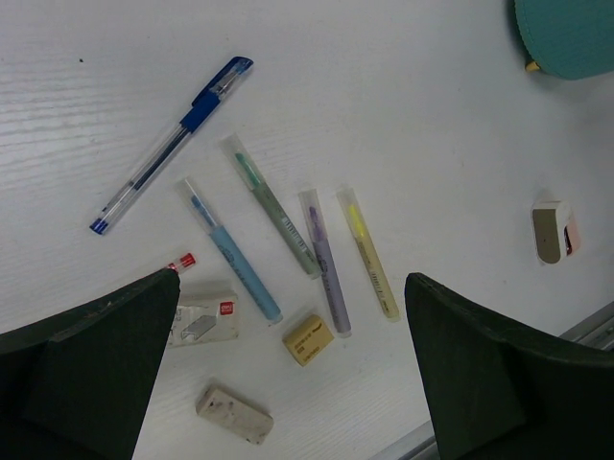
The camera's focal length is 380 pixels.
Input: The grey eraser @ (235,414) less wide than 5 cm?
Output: Yep
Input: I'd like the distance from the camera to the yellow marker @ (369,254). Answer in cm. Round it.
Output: 30 cm
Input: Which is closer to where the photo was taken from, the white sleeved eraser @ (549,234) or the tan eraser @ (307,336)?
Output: The tan eraser
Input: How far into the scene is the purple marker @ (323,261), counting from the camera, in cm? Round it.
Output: 28 cm
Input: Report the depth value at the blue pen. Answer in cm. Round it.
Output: 24 cm
